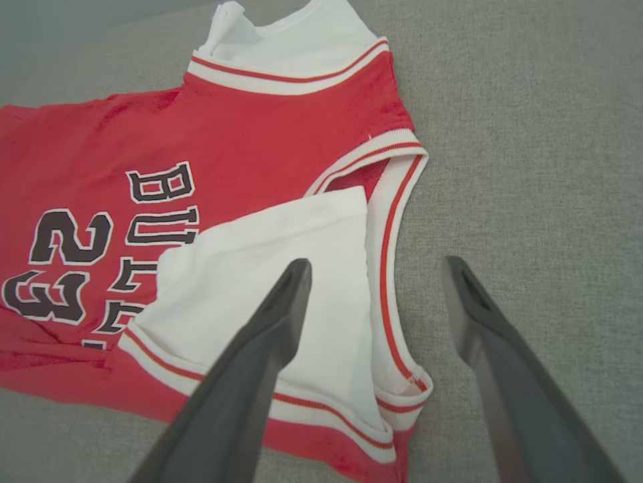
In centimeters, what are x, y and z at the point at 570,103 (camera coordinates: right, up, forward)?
(14.0, 7.8, 16.9)

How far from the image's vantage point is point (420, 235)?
6.66 inches

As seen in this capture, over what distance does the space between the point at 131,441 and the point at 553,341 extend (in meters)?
0.23

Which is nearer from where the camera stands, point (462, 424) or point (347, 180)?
point (462, 424)

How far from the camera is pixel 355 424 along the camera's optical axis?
0.455 feet

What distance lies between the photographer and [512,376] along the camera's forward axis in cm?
6.4

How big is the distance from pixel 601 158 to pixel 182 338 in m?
0.24

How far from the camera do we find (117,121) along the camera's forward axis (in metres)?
0.27

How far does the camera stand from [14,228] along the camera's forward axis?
0.903ft

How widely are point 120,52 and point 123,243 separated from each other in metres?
0.22

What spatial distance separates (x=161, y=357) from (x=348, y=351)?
0.10 m

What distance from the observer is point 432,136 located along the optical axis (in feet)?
0.61

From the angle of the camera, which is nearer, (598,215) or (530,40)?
(598,215)

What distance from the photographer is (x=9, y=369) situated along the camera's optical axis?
221 mm

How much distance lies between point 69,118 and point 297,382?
29.2 centimetres

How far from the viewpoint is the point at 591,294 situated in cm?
13.6

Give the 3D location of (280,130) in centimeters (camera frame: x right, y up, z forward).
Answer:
(-2.6, 7.2, 21.9)

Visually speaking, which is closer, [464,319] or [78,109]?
[464,319]

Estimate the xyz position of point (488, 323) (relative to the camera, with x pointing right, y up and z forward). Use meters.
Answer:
(0.040, -0.020, 0.074)

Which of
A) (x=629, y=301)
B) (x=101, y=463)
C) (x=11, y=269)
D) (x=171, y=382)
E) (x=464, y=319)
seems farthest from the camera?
(x=11, y=269)

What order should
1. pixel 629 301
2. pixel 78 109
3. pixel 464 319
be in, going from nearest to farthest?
pixel 464 319, pixel 629 301, pixel 78 109

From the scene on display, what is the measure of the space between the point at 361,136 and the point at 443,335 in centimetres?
12.0

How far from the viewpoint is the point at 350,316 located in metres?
0.16
